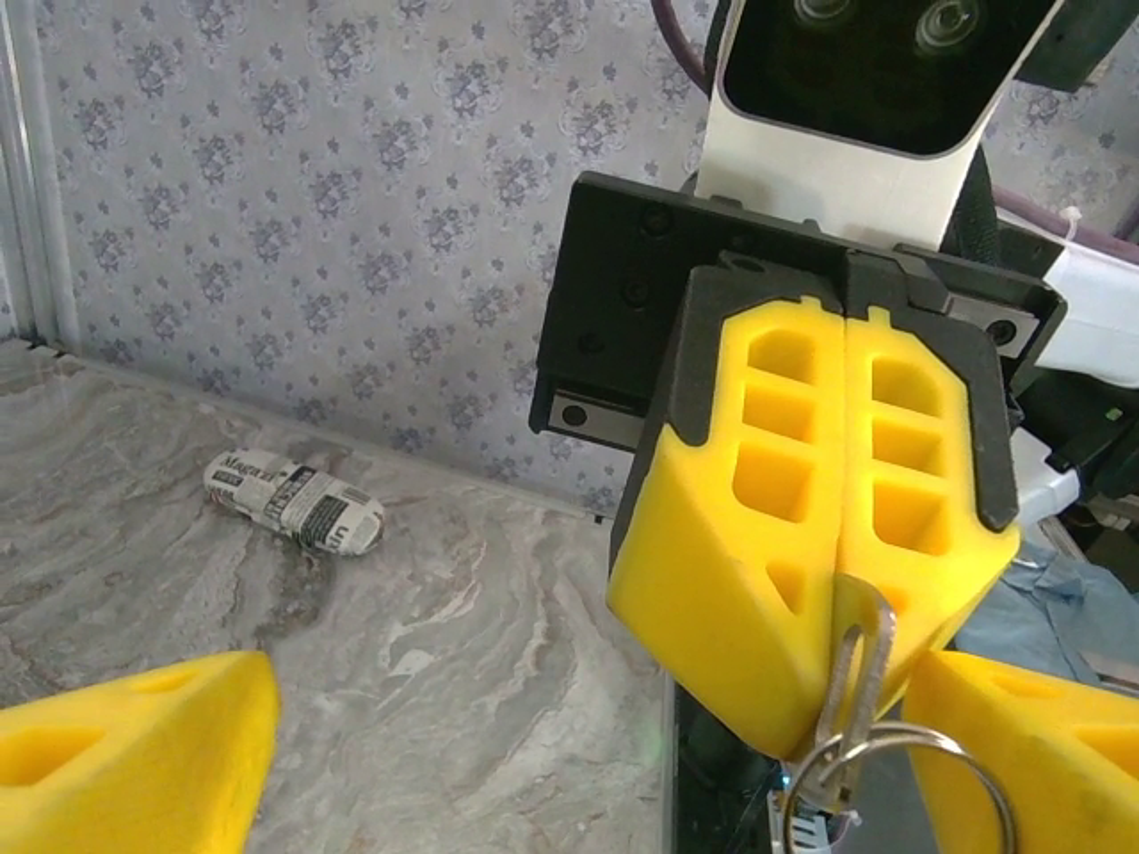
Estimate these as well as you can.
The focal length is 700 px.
Q1. If the thin silvery metal key near [858, 650] and the crumpled printed paper wad were packed into a tray keeping their left-to-right order from the photo, which end would the crumpled printed paper wad go in, left or right?
A1. left

Q2. A bar sliding in from the right side of the image would reach which one last, the crumpled printed paper wad or the thin silvery metal key near [858, 650]?
A2. the crumpled printed paper wad

